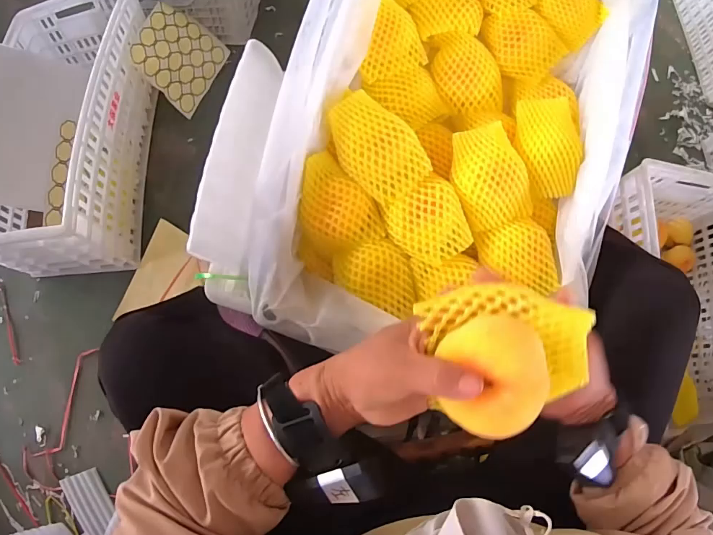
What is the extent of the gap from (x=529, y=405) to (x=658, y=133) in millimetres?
961

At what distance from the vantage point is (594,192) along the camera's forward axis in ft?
1.409

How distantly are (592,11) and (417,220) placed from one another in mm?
355

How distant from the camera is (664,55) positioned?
89.4cm

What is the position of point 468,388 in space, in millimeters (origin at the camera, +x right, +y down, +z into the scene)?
(60, 69, 237)

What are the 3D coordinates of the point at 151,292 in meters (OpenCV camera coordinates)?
(-0.371, 0.049, 0.728)

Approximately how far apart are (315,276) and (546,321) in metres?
0.296

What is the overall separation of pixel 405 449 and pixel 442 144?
1.241ft

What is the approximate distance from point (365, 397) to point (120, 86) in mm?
681

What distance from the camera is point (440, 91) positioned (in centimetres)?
49.0

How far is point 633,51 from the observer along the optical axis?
0.383 metres

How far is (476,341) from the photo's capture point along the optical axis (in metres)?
0.249

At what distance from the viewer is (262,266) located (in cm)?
43.4

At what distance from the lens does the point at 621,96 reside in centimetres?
40.0

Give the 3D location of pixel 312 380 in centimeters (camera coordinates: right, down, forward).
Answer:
(-3.2, 7.5, 28.9)

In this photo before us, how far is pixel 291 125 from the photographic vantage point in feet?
1.404

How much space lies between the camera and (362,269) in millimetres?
467
